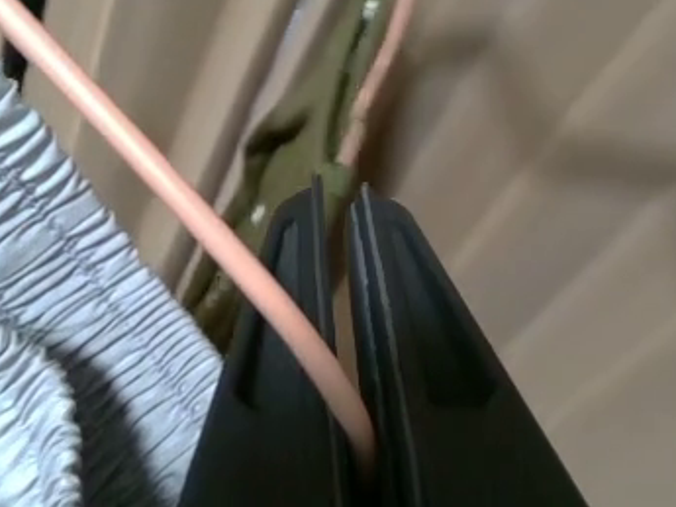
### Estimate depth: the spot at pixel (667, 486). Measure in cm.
approximately 74.4 cm

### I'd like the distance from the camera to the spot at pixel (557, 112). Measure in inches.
approximately 22.4 in

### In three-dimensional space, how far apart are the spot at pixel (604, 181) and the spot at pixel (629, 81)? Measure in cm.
approximately 9.4 cm

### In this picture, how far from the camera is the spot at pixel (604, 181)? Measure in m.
approximately 0.587 m

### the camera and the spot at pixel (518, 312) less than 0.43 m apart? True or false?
false

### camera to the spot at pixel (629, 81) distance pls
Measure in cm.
approximately 53.1 cm

